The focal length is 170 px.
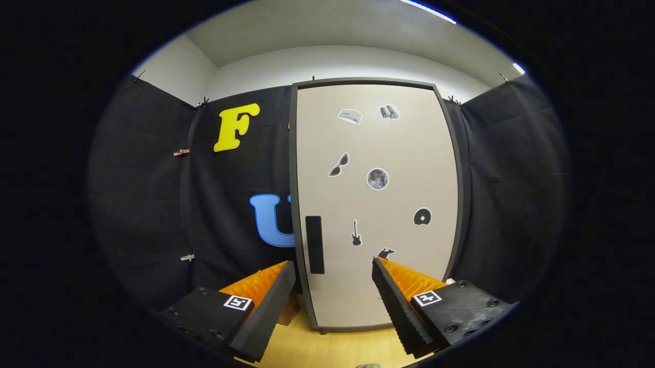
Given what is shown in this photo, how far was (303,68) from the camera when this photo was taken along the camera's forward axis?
0.829 meters

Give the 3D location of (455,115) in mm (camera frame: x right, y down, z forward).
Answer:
(907, -633, 848)

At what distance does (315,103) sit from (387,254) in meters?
0.400

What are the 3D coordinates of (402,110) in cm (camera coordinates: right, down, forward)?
(15.3, -19.8, 30.0)

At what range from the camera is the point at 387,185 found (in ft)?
1.002

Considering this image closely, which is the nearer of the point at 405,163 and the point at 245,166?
the point at 405,163

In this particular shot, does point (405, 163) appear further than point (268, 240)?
No

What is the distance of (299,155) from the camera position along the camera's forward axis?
32.6 centimetres

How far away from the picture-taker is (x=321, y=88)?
1.058 feet

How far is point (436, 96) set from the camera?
0.285 metres

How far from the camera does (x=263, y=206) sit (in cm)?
76.0

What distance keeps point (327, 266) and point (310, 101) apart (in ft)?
1.359

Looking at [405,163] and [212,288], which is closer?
[405,163]

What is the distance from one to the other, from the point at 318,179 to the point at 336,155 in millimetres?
65

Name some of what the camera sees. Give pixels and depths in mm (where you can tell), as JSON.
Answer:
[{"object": "light wooden desk", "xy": [327, 347]}, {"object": "tall beige sticker-dotted cabinet door", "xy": [378, 204], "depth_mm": 308}]

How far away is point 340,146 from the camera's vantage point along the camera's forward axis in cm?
31.6

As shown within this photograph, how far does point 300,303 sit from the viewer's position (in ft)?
1.947

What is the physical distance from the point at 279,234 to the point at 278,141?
51.8 centimetres
